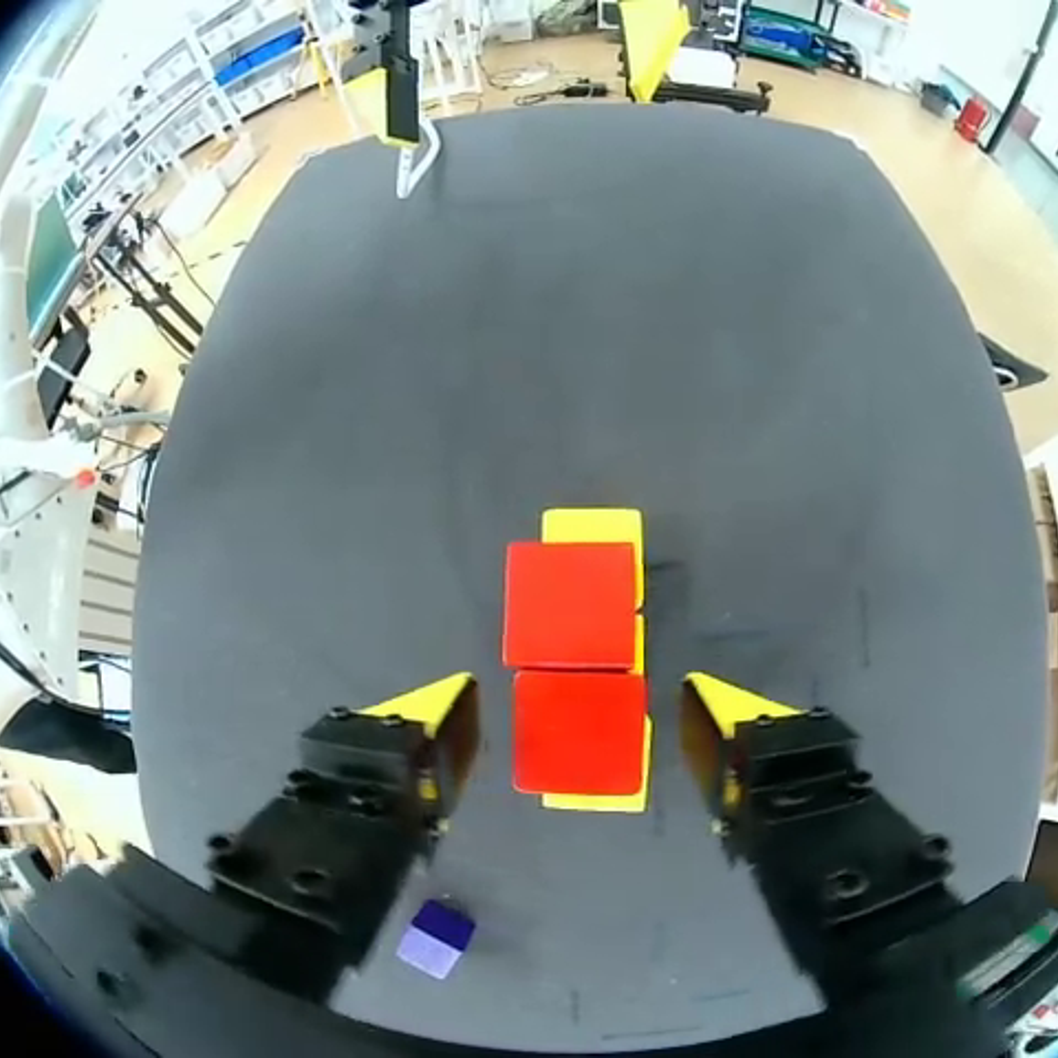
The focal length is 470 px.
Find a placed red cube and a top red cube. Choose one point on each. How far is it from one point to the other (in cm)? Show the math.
Placed red cube: at (578, 721), depth ≈ 11.5 cm
Top red cube: at (569, 594), depth ≈ 10.7 cm
Difference across the image ≈ 3.7 cm
Depth difference = 11.5 - 10.7 = 0.8 cm
Straight-line distance = sqrt(difference across the image^2 + depth difference^2) = sqrt(3.7^2 + 0.8^2) = 3.8 cm
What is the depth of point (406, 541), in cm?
23.3
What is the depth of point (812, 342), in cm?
26.6
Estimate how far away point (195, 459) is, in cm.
25.2
